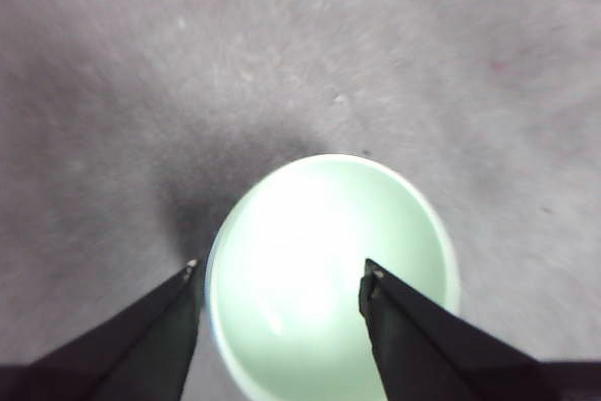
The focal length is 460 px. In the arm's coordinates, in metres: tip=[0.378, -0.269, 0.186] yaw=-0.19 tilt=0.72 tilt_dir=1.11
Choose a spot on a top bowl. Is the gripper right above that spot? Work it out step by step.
Top bowl: pixel (291, 247)
Spot straight below the gripper: (218, 313)
Error right in the image ≈ 0.043 m
Error up in the image ≈ 0.041 m
Image right, in the arm's axes = (cos(yaw), sin(yaw)) = (cos(-0.19), sin(-0.19)) = (0.982, -0.189)
Image up, in the arm's axes = (-sin(yaw), cos(yaw)) = (0.189, 0.982)
Move = error right · image right + error up · image up = 0.043 · (0.982, -0.189) + 0.041 · (0.189, 0.982) = (0.050, 0.032) m
Goal = tip + move = (0.378, -0.269) + (0.050, 0.032) = (0.428, -0.237) m
Length of the move = √(0.050² + 0.032²) = 0.059 m
Lined up (within 0.02 m)? 0.059 ≥ 0.02, so no
